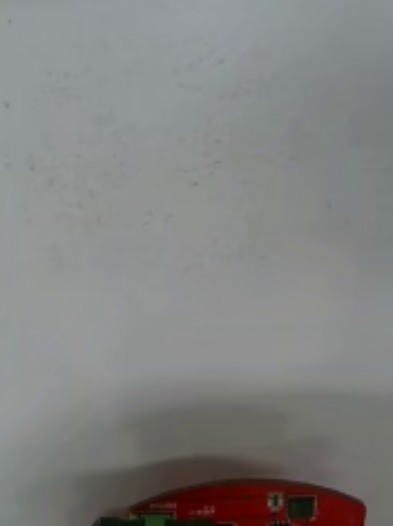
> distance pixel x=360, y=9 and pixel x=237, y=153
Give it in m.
0.031 meters
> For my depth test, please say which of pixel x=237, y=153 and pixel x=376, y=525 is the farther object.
pixel x=376, y=525
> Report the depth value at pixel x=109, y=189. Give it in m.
0.094 meters
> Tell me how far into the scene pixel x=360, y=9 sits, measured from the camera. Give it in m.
0.090 meters
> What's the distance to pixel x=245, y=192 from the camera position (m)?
0.098 meters
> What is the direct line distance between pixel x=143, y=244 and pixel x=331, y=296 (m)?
0.043 meters
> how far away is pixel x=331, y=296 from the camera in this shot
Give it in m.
0.109 meters
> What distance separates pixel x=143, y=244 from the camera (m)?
0.098 meters
